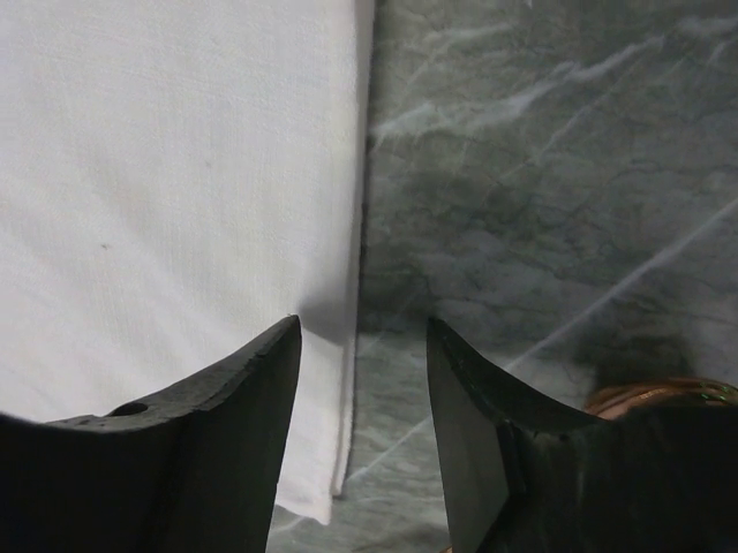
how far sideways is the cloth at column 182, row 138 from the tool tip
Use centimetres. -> Approximately 5.1 centimetres left.
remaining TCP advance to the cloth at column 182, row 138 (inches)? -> About 1.2 inches along the axis.
